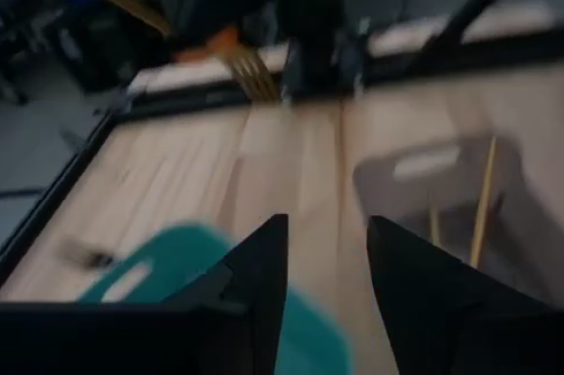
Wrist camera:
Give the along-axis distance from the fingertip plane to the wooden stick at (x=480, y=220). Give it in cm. The wooden stick at (x=480, y=220): 15.7cm.
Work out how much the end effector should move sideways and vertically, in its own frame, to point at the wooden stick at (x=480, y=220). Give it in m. The sideways and vertical offset from the gripper's axis to the wooden stick at (x=480, y=220) is 0.126m to the right and 0.076m down.
